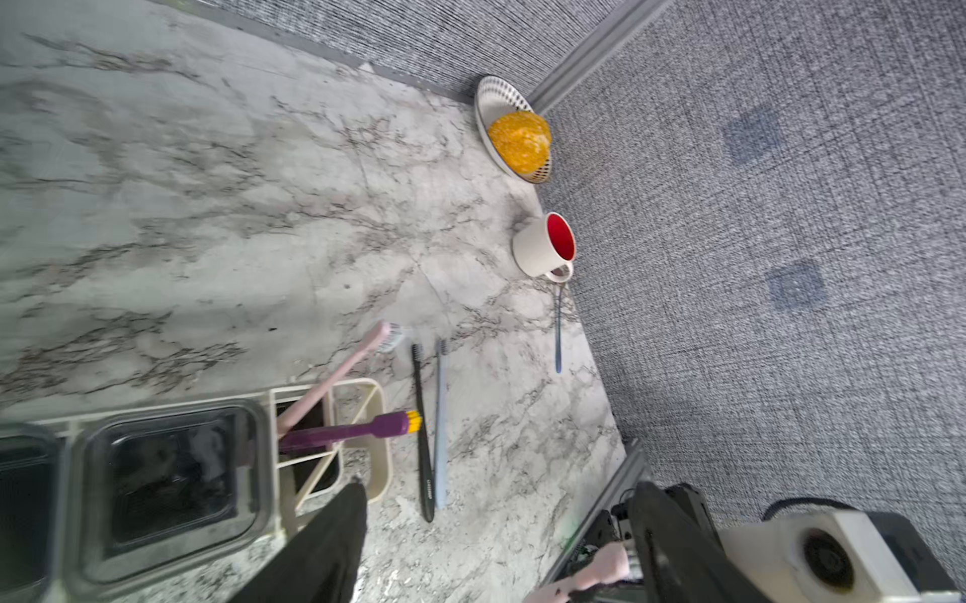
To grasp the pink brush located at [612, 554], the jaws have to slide right.
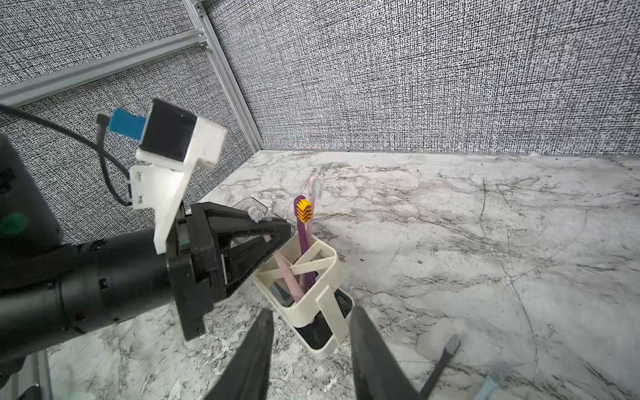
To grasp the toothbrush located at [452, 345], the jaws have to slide right.
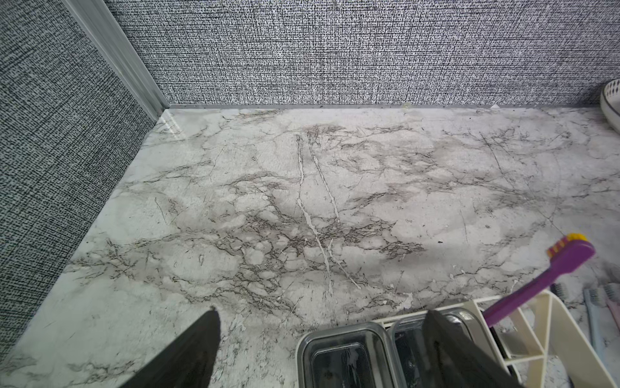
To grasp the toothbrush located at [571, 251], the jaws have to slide right.
